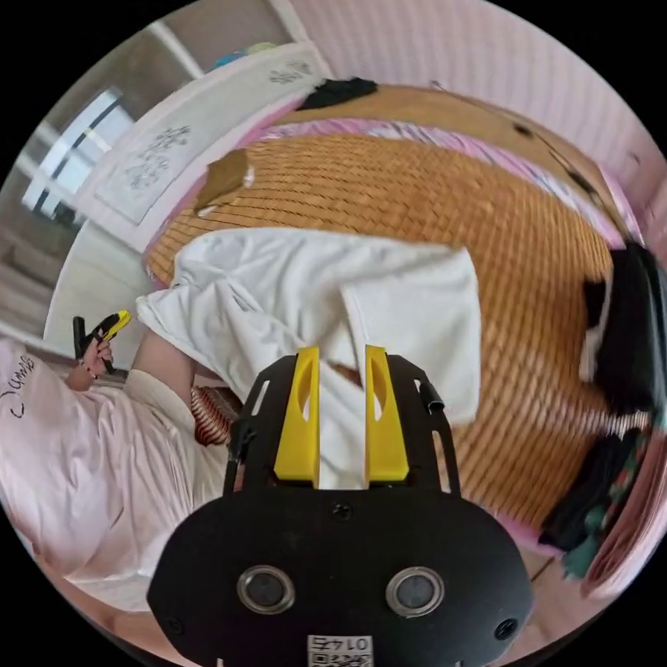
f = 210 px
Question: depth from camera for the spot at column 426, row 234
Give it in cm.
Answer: Its depth is about 39.7 centimetres.

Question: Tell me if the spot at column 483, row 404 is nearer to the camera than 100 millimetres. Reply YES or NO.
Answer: NO

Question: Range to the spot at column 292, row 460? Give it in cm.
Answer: Looks like 6.0 centimetres.

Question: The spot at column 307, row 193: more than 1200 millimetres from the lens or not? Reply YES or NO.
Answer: NO

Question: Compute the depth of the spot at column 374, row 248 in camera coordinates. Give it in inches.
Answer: 15.8 inches.

